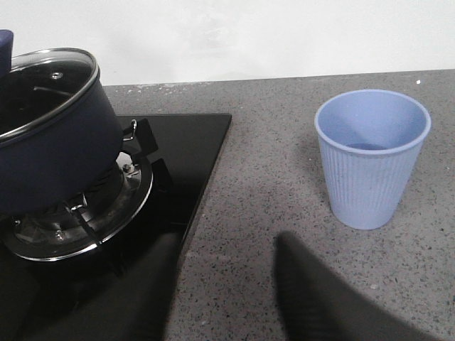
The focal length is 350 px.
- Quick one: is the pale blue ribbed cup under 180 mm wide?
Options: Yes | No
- Yes
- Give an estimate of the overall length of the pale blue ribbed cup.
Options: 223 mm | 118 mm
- 118 mm
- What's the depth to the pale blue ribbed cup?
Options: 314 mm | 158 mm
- 314 mm
